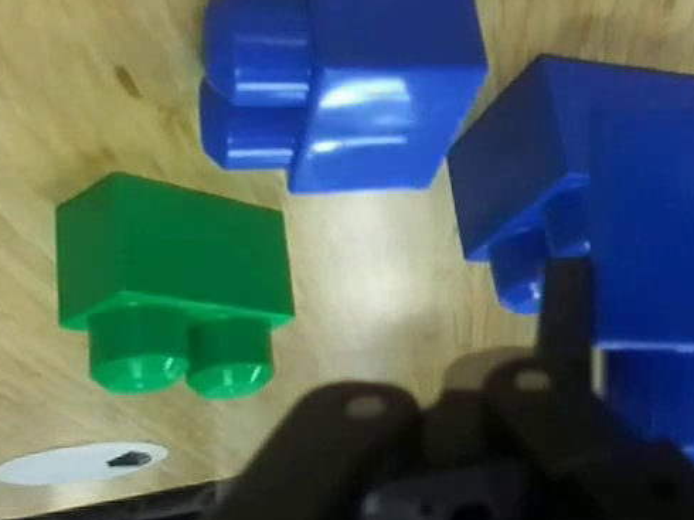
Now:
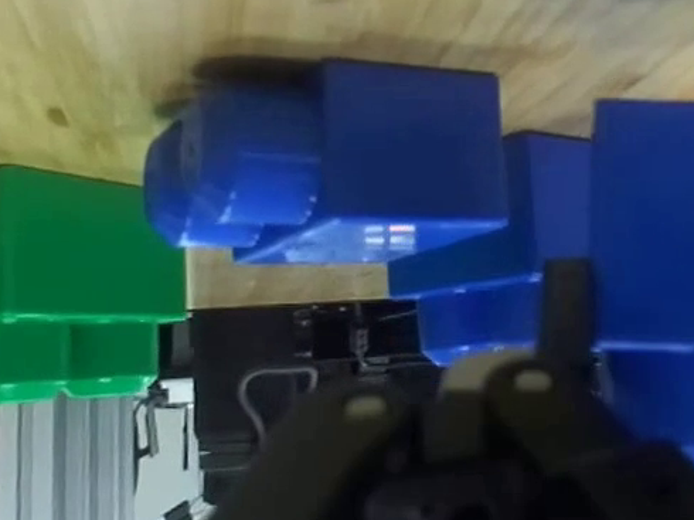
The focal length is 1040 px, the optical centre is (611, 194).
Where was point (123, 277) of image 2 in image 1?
[231, 274]
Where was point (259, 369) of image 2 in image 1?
hidden
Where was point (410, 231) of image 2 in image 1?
[404, 92]
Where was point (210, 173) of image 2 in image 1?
[216, 46]
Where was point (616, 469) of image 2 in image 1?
on the gripper
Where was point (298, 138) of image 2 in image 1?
[288, 12]
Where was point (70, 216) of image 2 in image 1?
[175, 218]
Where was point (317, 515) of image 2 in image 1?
on the gripper
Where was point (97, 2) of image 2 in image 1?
out of view
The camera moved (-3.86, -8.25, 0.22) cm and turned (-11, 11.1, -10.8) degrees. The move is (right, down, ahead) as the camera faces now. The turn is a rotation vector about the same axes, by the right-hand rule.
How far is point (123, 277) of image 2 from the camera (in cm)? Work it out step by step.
Match in image 1: (231, 274)
Lens distortion: small
Corrected for the turn = (231, 274) rotated by (11, -11.1, 10.8) degrees = (-13, -29)
Disparity in y = -29 - 277 = -306 px
Pixels from centre = -29 - 194 = -223 px
Depth = (focal length * move down - pixels from centre * move ahead) / disparity = (1040 * (-8.25) - (-223) * 0.22) / (-306) = (-8580 - (-49.06)) / (-306) = -8530.94 / (-306) = 27.9 cm
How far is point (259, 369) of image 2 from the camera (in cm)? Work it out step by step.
Match in image 1: hidden, so can't triangulate
Depth by eye ~ 80.2 cm
